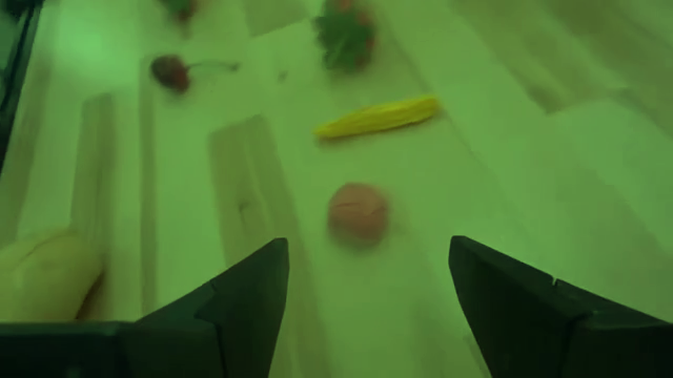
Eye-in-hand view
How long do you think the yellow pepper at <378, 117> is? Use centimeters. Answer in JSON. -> {"result_cm": 6.9}
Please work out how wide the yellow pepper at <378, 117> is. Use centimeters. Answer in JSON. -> {"result_cm": 1.4}
